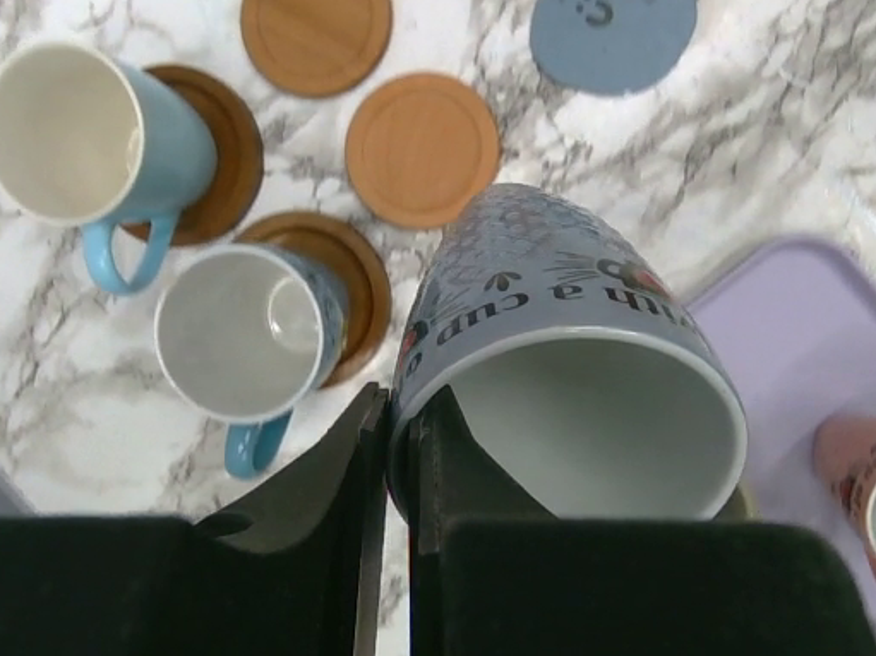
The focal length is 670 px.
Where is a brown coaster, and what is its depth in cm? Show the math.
Location: (318, 4)
Edge pixels: (242, 17), (391, 17)
Size in pixels = 391 - 242 = 149 px
Real size ~ 9.0 cm
Depth = focal length * real size / size in pixels = 670 * 9.0 / 149 = 40.5 cm
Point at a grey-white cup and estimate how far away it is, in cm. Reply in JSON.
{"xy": [588, 382], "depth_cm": 17.8}
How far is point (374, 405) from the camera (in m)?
0.126
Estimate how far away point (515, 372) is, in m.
0.189
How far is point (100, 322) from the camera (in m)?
0.434
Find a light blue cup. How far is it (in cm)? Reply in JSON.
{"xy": [96, 149], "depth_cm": 37.3}
